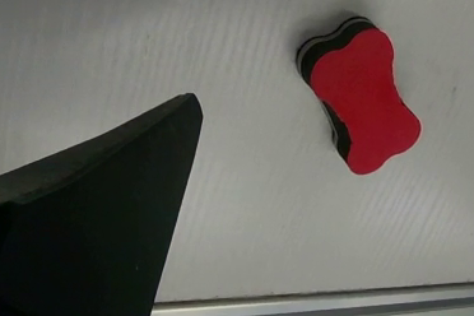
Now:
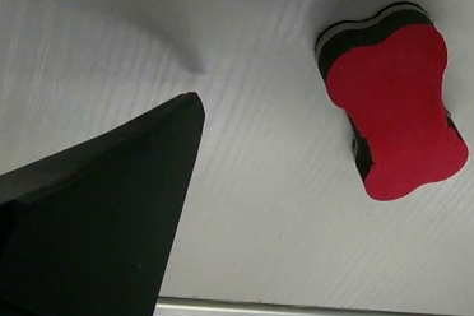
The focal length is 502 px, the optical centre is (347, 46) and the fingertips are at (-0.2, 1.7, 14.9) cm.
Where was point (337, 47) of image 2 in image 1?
[314, 55]
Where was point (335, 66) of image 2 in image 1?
[315, 69]
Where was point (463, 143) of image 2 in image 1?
[416, 119]
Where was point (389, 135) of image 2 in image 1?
[361, 119]
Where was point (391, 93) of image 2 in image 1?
[358, 84]
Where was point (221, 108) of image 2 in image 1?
[222, 115]
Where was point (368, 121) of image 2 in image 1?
[344, 109]
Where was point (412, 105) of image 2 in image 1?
[374, 92]
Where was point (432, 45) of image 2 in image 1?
[383, 45]
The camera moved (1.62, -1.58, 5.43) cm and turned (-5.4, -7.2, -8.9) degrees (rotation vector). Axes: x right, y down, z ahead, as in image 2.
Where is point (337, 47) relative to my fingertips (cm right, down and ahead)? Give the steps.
Match in image 1: (314, 55)
Lens distortion: small
Corrected for the turn = (314, 55) rotated by (5.4, 7.2, 8.9) degrees = (380, 7)
Shift in x = 380 - 337 = 43 px
Pixels from centre = 380 - 347 = 33 px
Depth = (focal length * move right - pixels from centre * move ahead) / shift = (502 * 1.62 - 33 * 5.43) / 43 = (813.24 - 179.19) / 43 = 634.05 / 43 = 14.7 cm
Right of the camera = (x - centre x) * depth / focal length = (337 - 347) * 14.7 / 502 = -0.3 cm
Down from the camera = (y - centre y) * depth / focal length = (47 - 46) * 14.7 / 502 = 0.0 cm
From the fingertips = (right, down, depth) - fingertips = (-0.3, 0.0, 14.7) - (-0.2, 1.7, 14.9) = (-0.1, -1.7, -0.2) cm
Is that point where the fingertips would close? maybe
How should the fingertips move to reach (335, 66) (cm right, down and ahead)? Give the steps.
Match in image 1: (315, 69)
Lens distortion: small
Corrected for the turn = (315, 69) rotated by (5.4, 7.2, 8.9) degrees = (378, 21)
Shift in y = 21 - 66 = -45 px
Pixels from centre = 21 - 46 = -25 px
Depth = (focal length * move down - pixels from centre * move ahead) / shift = (502 * (-1.58) - (-25) * 5.43) / (-45) = (-793.16 - (-135.75)) / (-45) = -657.41 / (-45) = 14.6 cm
Right of the camera = (x - centre x) * depth / focal length = (335 - 347) * 14.6 / 502 = -0.3 cm
Down from the camera = (y - centre y) * depth / focal length = (66 - 46) * 14.6 / 502 = 0.6 cm
From the fingertips = (right, down, depth) - fingertips = (-0.3, 0.6, 14.6) - (-0.2, 1.7, 14.9) = (-0.1, -1.1, -0.3) cm
Is that point where the fingertips would close? maybe
